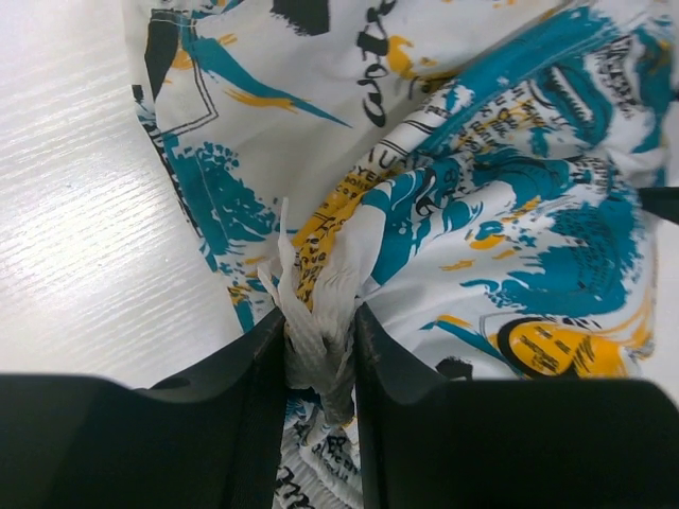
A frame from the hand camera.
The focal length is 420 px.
How far away from the viewer does the printed shorts seen at column 509, row 202 sit? 17.1 centimetres
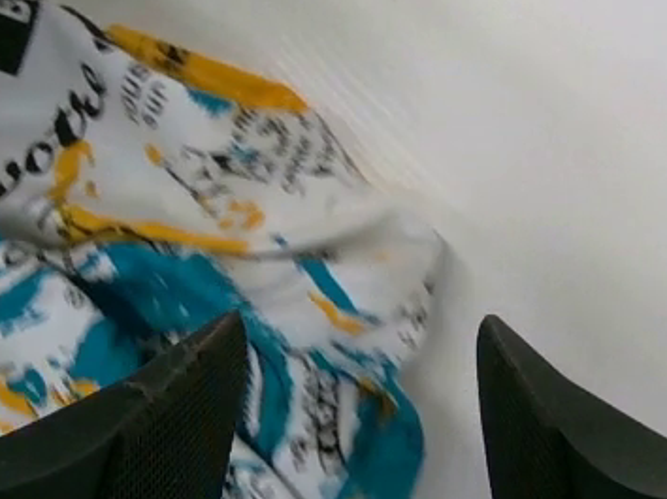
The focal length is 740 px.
How far away from the viewer does the shorts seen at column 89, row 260 sit? 22.1 centimetres
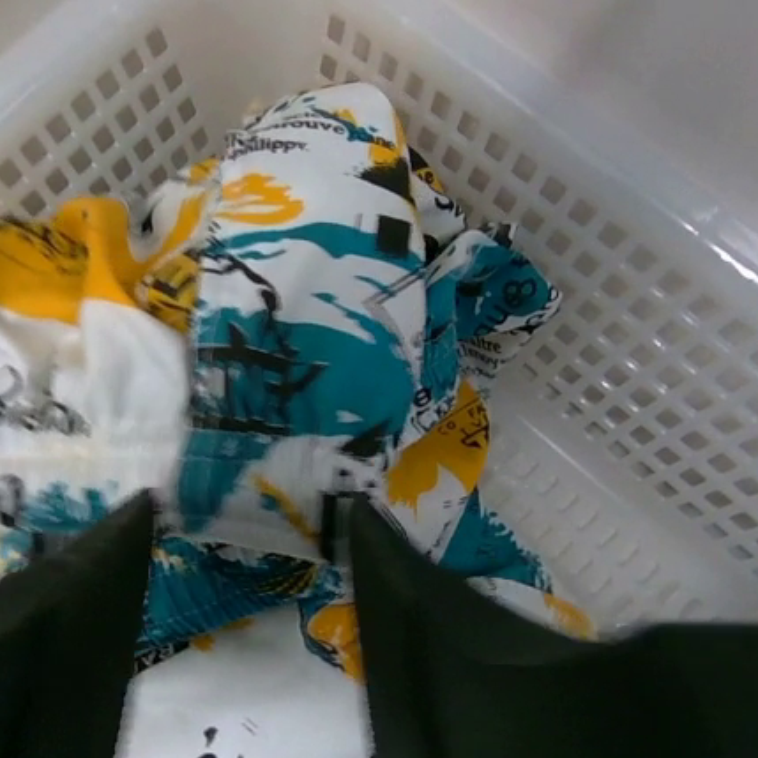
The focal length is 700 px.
How far away from the viewer does the shorts seen at column 297, row 338 sit? 14.3 centimetres
